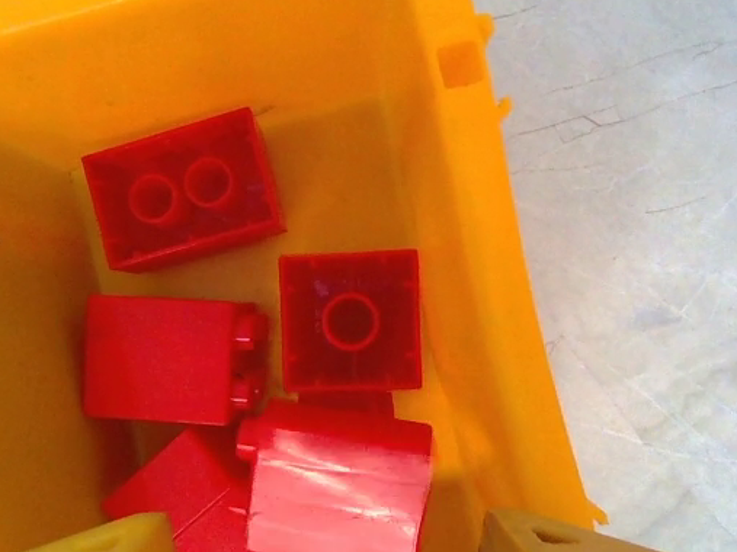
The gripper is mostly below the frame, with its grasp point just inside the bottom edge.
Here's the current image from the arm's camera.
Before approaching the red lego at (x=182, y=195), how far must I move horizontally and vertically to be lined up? left: 0.038 metres, up: 0.037 metres
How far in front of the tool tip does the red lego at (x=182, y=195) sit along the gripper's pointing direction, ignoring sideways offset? 0.087 metres
